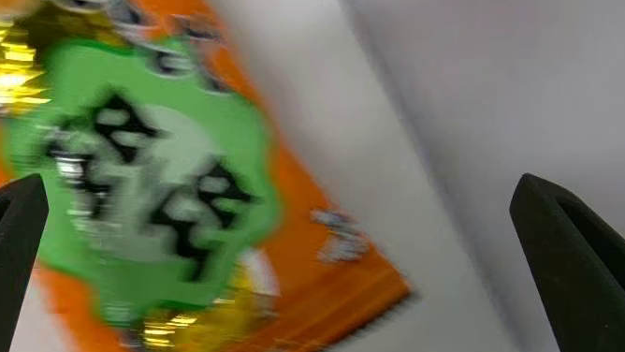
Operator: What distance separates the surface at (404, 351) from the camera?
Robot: ~32.1 cm
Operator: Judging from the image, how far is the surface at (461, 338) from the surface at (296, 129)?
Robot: ~14.2 cm
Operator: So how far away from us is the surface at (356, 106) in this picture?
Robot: ~31.5 cm
